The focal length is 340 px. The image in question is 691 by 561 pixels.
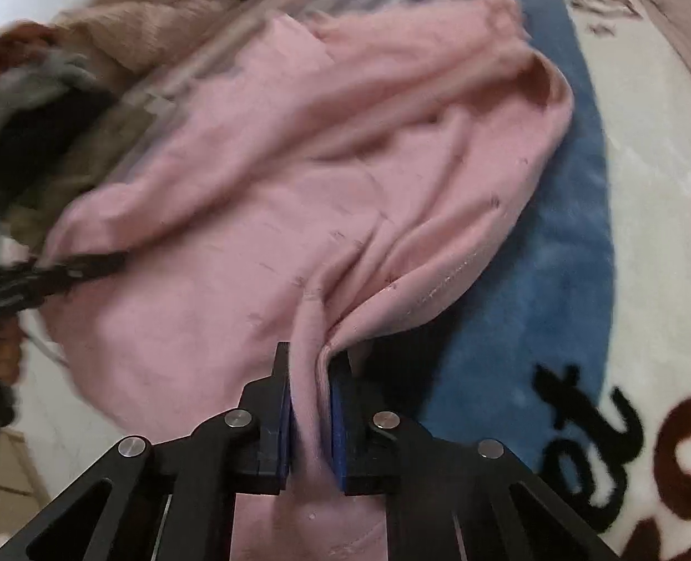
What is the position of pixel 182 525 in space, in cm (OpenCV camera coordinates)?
(-2.7, 4.4, 4.4)

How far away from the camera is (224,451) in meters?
0.07

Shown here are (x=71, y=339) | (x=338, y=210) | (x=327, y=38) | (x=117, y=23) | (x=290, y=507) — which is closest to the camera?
(x=290, y=507)

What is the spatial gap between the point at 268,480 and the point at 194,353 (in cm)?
10.8

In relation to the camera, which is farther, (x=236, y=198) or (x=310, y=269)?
(x=236, y=198)

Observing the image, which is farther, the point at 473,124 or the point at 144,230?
the point at 144,230

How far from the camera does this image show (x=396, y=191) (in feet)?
0.52

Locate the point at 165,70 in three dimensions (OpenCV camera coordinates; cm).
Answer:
(-35.9, -43.5, 53.5)

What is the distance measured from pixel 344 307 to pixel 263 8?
78.4cm

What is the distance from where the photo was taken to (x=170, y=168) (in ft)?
0.67

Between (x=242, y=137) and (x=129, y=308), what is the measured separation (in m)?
0.14

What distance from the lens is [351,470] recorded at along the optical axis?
67 millimetres

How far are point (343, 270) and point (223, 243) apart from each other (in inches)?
3.25

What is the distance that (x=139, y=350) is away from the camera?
169mm

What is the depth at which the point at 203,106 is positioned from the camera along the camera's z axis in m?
0.26

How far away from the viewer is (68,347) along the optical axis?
0.622 feet

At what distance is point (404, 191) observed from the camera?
6.16 inches

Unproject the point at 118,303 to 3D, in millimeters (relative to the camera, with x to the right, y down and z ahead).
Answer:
(-149, 17, 190)

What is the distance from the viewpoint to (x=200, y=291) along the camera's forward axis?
173 millimetres

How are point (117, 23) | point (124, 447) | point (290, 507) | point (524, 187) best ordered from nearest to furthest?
point (124, 447), point (290, 507), point (524, 187), point (117, 23)

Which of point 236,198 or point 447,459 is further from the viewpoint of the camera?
point 236,198

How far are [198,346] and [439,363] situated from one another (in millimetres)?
113

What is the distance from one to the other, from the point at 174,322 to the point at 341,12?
486mm
